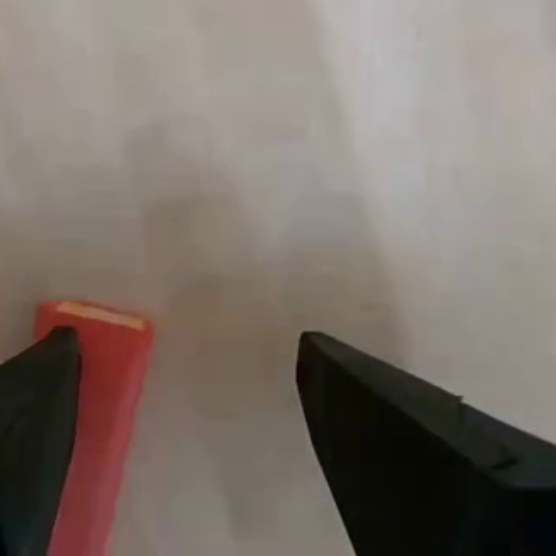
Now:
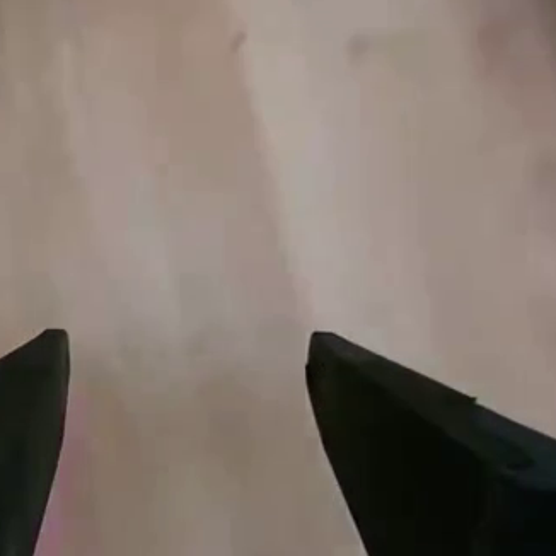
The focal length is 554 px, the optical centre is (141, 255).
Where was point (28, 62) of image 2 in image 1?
out of view
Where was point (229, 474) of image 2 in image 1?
[236, 338]
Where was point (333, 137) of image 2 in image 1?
out of view
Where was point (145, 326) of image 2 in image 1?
[72, 86]
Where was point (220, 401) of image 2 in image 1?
[218, 214]
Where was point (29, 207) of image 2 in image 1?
out of view
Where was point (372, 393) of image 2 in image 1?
on the gripper
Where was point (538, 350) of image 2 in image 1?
out of view
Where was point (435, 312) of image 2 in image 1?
out of view
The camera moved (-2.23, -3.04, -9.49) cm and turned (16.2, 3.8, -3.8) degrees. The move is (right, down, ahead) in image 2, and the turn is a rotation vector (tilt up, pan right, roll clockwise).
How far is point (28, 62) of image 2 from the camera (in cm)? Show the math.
Same point in image 1: out of view, so can't triangulate
Depth ≈ 23.0 cm
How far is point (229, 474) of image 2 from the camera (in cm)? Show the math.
Same point in image 1: (236, 338)
Lens distortion: small
Without the rotation = (236, 338) rotated by (-16.2, -3.8, 3.8) degrees = (193, 514)
Parallax in y = 514 − 474 = 40 px
Pixels from centre = 514 − 255 = 259 px
Depth = (focal length × move down − pixels from centre × move ahead) / parallax = (554 × (-3.04) − 259 × (-9.49)) / 40 = (-1684.16 − (-2457.91)) / 40 = 773.75 / 40 = 19.3 cm
